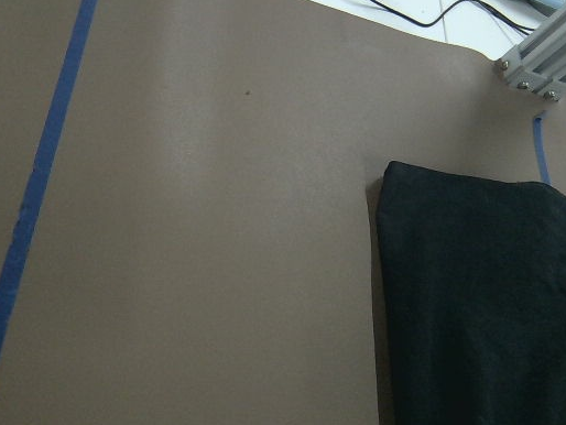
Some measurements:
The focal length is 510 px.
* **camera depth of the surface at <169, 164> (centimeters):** 32.7
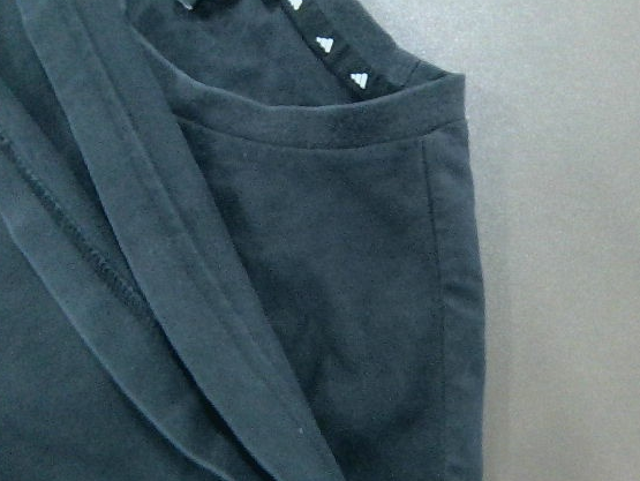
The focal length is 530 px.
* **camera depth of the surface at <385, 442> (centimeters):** 16.0
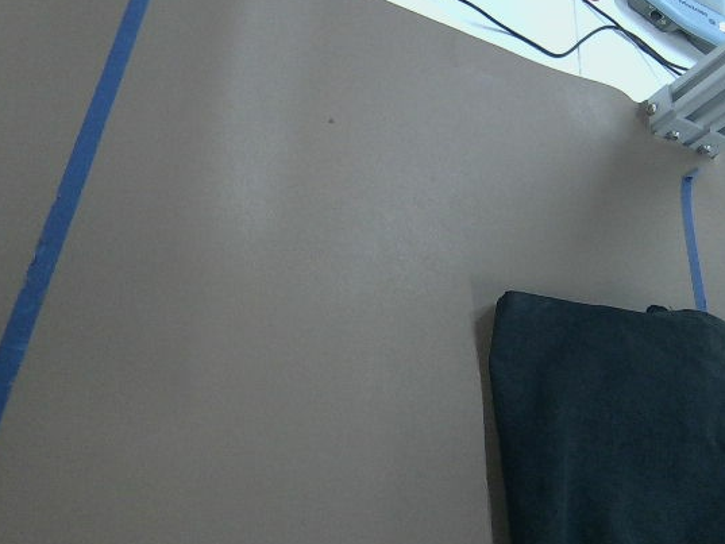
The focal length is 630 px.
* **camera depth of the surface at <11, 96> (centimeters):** 30.0
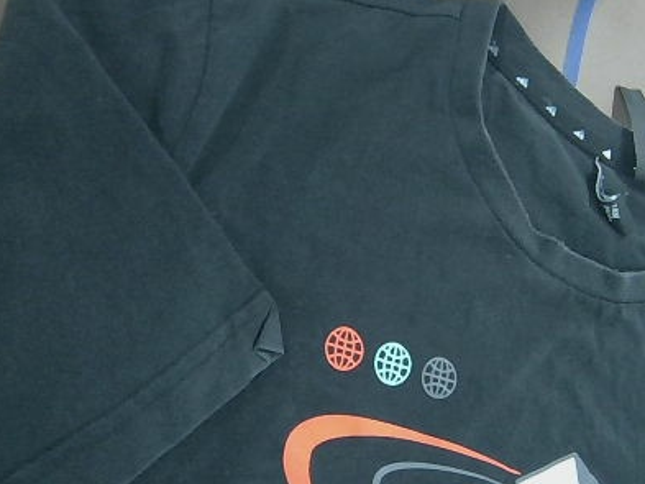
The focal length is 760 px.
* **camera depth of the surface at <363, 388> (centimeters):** 30.8
